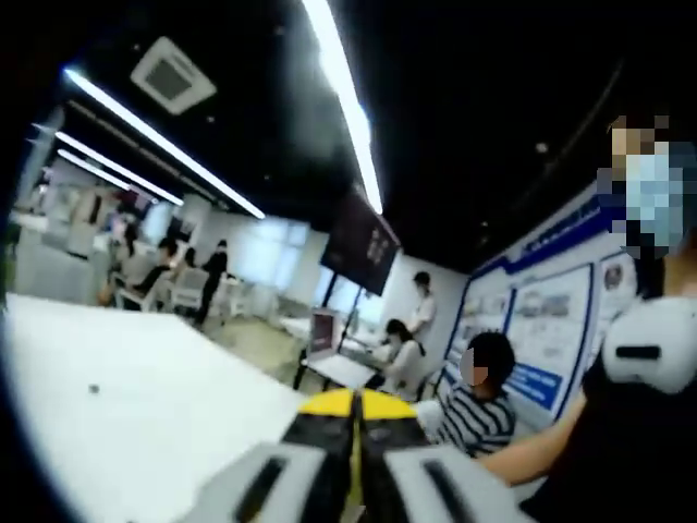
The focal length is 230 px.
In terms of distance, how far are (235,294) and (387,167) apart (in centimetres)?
272.7

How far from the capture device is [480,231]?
325.7 centimetres

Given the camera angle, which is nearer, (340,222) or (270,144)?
(340,222)

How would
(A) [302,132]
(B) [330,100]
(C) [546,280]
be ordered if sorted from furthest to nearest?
1. (A) [302,132]
2. (B) [330,100]
3. (C) [546,280]

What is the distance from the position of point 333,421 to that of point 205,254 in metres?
6.198

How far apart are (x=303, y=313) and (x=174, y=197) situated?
4.293 m

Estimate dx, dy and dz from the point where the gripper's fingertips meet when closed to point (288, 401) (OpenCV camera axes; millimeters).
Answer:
(-246, 362, 583)

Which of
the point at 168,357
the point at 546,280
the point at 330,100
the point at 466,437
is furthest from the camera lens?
the point at 330,100

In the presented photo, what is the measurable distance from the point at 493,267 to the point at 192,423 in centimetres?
364.5

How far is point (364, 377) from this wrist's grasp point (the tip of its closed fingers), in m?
0.948

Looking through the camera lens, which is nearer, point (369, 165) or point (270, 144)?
point (369, 165)

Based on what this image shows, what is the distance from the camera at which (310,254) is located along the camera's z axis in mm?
4720

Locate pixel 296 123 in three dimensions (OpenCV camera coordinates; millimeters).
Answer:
(-746, -1952, 2188)

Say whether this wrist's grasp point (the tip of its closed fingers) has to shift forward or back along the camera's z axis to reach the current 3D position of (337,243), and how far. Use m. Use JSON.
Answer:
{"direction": "forward", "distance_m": 0.695}

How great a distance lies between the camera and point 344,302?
4455 millimetres

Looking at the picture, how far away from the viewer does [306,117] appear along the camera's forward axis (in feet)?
6.742

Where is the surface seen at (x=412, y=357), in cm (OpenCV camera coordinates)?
(42.6, 57.7, 171.0)

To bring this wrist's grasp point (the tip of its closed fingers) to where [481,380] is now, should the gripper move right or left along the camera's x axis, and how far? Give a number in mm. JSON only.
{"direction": "right", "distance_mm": 496}

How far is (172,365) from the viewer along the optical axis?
0.547 meters

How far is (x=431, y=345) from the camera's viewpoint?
4.084 metres

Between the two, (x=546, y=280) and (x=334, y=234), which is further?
(x=546, y=280)

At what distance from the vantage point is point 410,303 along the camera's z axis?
4348 millimetres

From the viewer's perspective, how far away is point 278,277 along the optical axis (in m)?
4.666

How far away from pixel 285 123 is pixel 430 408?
3068mm

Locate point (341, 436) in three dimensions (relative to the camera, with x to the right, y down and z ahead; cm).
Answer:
(-0.6, 5.3, 6.8)

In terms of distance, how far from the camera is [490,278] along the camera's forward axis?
9.827 ft

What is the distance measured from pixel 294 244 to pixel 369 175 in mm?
2906
